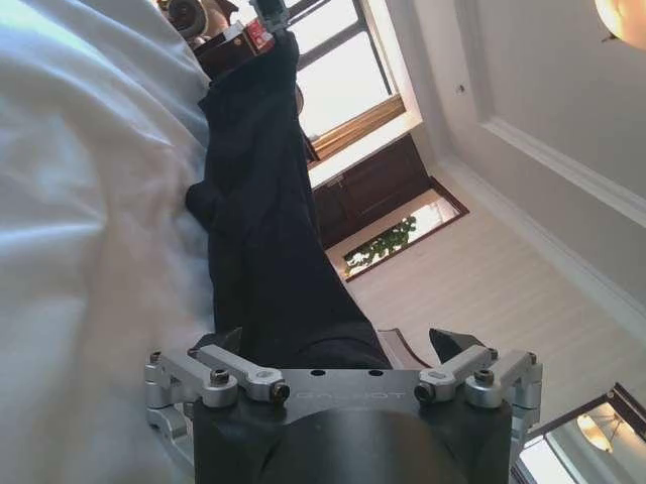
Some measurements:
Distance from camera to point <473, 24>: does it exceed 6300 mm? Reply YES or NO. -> NO
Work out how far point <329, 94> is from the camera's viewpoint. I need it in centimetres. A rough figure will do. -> around 545 cm
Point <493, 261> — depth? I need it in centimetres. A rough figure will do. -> around 419 cm
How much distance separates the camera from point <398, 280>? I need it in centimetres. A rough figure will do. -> around 457 cm
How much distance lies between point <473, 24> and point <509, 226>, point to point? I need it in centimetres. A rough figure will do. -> around 211 cm
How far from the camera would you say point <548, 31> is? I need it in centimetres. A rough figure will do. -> around 271 cm
